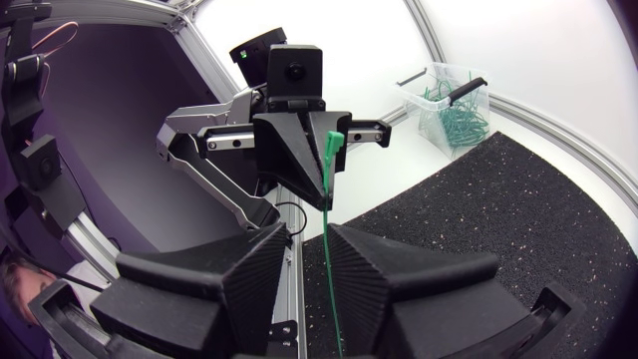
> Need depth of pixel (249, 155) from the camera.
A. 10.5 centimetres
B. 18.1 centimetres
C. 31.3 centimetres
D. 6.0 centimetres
B.
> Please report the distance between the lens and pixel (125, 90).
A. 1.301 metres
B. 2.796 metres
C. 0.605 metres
A.
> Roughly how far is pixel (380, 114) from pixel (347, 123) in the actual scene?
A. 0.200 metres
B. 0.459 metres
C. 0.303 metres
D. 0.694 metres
D.
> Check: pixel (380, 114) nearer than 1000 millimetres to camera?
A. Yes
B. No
A.
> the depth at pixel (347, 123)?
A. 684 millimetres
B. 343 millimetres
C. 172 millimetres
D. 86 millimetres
C.
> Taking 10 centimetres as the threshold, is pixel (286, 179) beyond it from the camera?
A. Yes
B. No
A.
